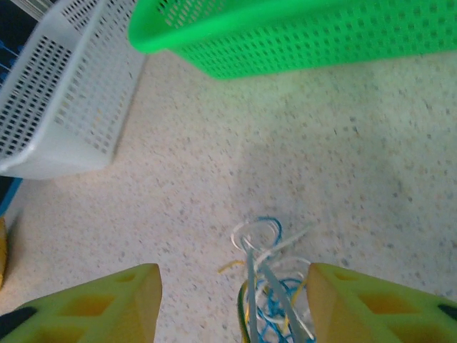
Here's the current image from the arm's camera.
[request] Direction check: does moving the green basket @ (232, 38) to the white perforated basket @ (67, 91) mean going left or right in the image?
[reply] Left.
[request] Measured from the white perforated basket @ (67, 91), is the green basket @ (232, 38) up or down in the camera frame?
[reply] Up.
